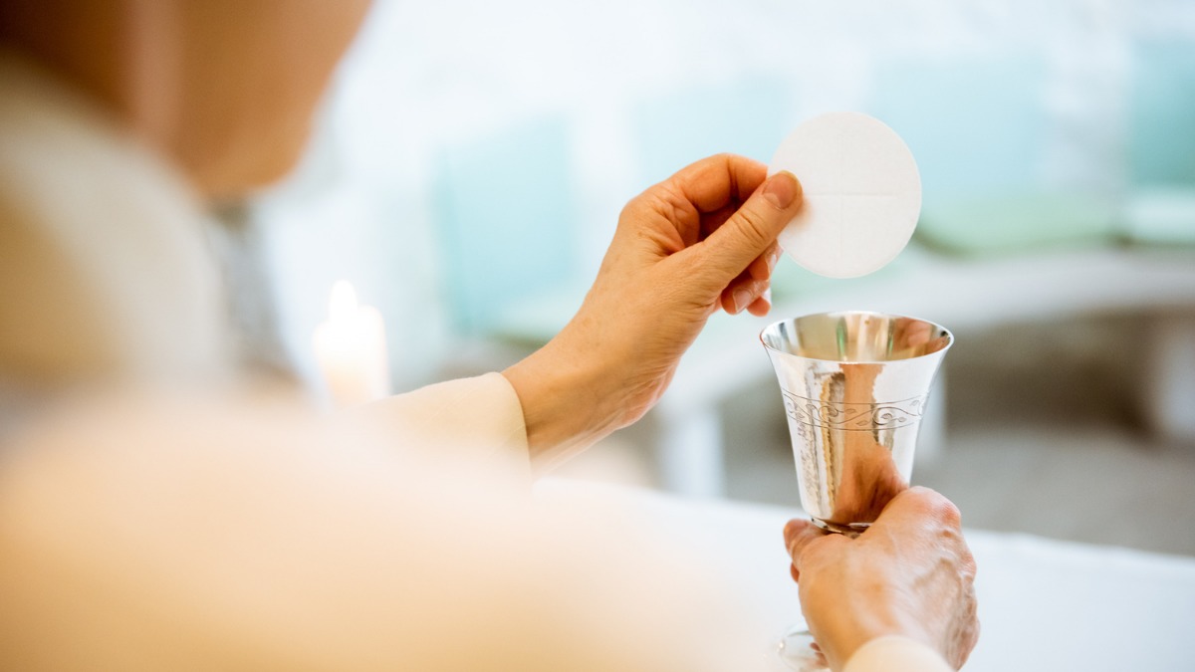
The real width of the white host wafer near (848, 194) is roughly 74 mm.
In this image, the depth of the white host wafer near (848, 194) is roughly 633 mm.
